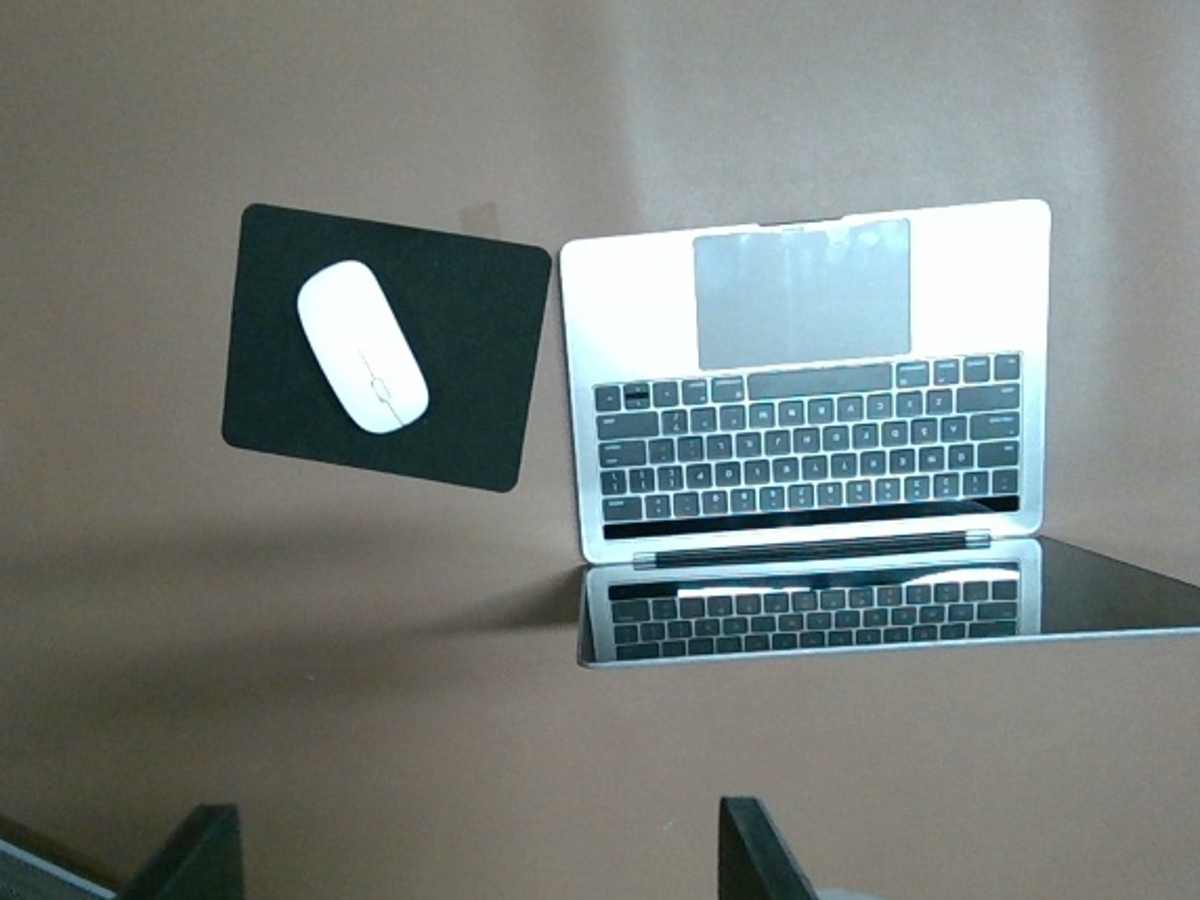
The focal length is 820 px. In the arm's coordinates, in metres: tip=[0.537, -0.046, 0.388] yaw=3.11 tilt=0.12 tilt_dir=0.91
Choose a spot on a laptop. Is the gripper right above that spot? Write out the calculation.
Laptop: at (810, 399)
Where the gripper would land: (563, 495)
Gap right in the picture: about 0.160 m
Gap up in the picture: about 0.063 m
Picture right, in the arm's axes = (cos(yaw), sin(yaw)) = (cos(3.11), sin(3.11)) = (-1.000, 0.032)
Picture up, in the arm's axes = (-sin(yaw), cos(yaw)) = (-0.032, -1.000)
Move = gap right * picture right + gap up * picture up = 0.160 * (-1.000, 0.032) + 0.063 * (-0.032, -1.000) = (-0.162, -0.058) m
Goal = tip + move = (0.537, -0.046) + (-0.162, -0.058) = (0.375, -0.104) m
Distance to move = sqrt((-0.162)^2 + (-0.058)^2) = 0.172 m
Lined up (within 0.02 m)? 0.172 >= 0.02, so no
